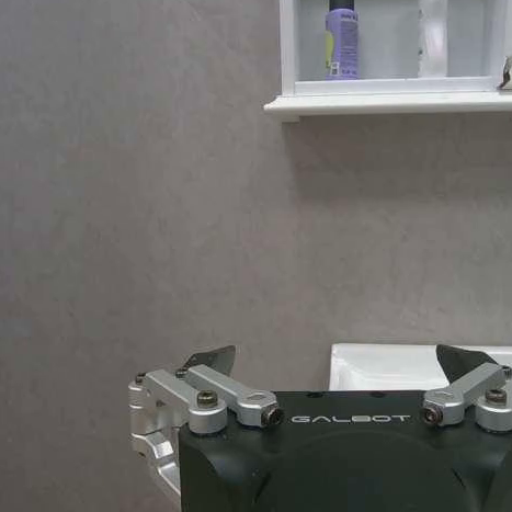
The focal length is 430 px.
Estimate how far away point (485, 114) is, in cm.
64.2
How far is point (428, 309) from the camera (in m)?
0.715
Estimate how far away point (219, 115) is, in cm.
67.9
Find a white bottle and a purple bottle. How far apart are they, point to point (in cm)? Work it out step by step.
White bottle: at (428, 10), depth ≈ 55.8 cm
Purple bottle: at (342, 19), depth ≈ 56.2 cm
Offset across the image ≈ 11.1 cm
Depth offset = 56.2 - 55.8 = 0.4 cm
Distance = sqrt(offset across the image^2 + depth offset^2) = sqrt(11.1^2 + 0.4^2) = 11.1 cm
